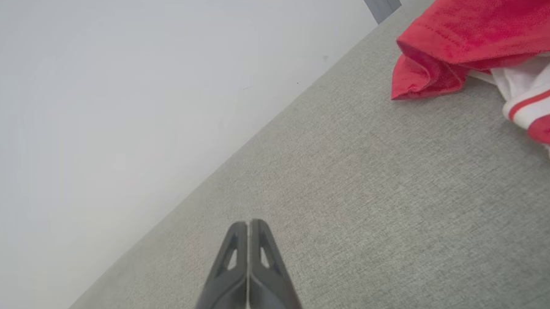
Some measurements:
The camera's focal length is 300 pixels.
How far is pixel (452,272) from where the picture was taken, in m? Roughly 0.157 metres from the viewpoint.
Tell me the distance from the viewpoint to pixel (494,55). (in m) Close to 0.181 metres.
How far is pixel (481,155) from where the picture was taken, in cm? About 18.7 centimetres.
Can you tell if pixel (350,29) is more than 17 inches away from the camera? yes
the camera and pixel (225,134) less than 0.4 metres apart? no
